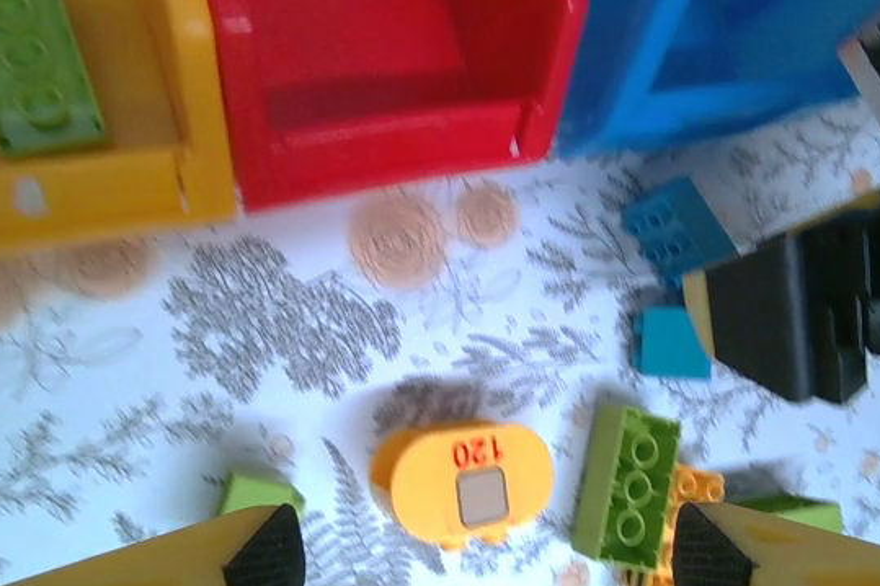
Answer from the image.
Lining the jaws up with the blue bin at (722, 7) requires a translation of 5.2 inches to the right and 2.6 inches up.
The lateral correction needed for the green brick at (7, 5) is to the left.
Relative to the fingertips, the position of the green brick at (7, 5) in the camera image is higher.
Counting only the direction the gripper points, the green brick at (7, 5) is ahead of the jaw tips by 6.1 inches.
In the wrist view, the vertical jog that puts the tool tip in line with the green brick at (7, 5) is 2.7 inches up.
